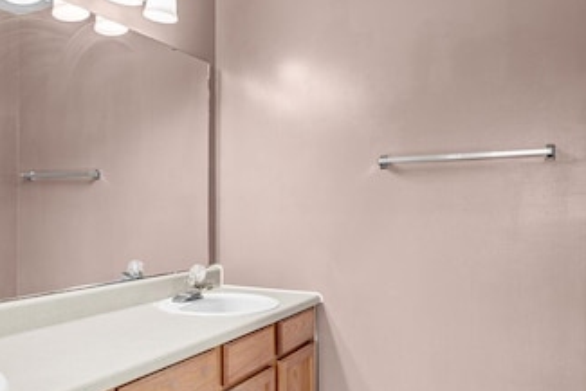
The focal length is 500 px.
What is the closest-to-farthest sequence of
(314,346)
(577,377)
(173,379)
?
1. (173,379)
2. (577,377)
3. (314,346)

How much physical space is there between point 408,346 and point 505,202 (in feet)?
2.28

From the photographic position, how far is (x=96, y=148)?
1869 millimetres

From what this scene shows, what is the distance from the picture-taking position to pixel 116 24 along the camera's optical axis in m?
1.93

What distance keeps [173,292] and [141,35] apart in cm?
113

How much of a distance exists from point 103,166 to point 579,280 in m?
1.80

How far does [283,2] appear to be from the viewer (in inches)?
93.8

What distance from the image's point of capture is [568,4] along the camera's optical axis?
1.89 m

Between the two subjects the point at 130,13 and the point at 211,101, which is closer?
the point at 130,13

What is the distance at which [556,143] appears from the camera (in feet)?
6.21

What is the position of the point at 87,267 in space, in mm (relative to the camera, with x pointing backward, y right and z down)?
(-1797, -771, 269)

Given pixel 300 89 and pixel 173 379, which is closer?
pixel 173 379

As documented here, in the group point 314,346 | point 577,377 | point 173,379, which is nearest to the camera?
point 173,379

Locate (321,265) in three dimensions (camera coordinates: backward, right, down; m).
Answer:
(-2.27, 0.12, 0.32)

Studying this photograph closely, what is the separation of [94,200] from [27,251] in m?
0.34

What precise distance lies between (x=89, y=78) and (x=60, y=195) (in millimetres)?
466

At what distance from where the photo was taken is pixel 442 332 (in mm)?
2042

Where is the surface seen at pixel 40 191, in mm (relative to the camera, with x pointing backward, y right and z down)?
(-1641, -867, -12)

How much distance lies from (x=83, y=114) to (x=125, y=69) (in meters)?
0.30

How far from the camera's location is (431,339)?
6.76 ft

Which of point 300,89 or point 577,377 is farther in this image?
point 300,89

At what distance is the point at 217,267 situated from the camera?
96.4 inches

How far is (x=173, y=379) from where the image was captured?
4.46 feet
